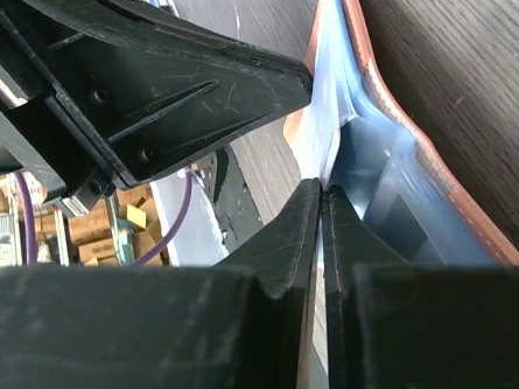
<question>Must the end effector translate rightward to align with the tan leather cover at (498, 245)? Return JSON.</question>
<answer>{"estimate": true}</answer>
